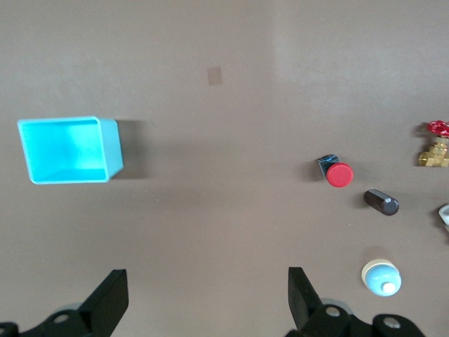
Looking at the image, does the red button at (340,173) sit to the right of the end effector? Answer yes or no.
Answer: yes
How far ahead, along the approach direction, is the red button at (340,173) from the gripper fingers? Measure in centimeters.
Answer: Approx. 25 cm.
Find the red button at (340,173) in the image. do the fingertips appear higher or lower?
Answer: Lower.
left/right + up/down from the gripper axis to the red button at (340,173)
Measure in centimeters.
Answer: Right: 18 cm / up: 4 cm.
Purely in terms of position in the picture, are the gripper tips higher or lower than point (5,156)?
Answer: Lower.
